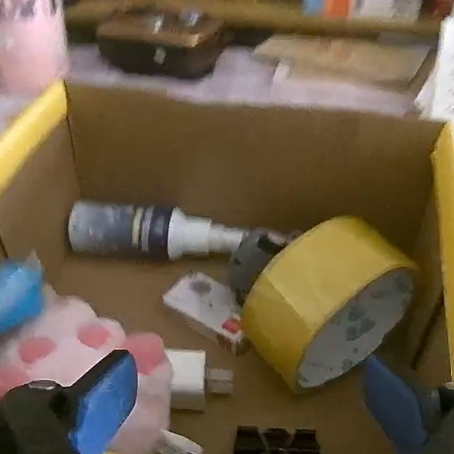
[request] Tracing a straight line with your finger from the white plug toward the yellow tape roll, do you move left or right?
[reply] right
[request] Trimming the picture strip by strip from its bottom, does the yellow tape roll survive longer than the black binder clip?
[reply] yes
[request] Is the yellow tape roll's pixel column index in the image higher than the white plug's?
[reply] yes
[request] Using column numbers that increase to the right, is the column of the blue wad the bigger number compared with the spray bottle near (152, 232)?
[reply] no
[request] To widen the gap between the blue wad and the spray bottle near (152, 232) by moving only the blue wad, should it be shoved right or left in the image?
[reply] left
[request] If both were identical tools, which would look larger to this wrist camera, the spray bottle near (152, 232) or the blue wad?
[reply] the blue wad
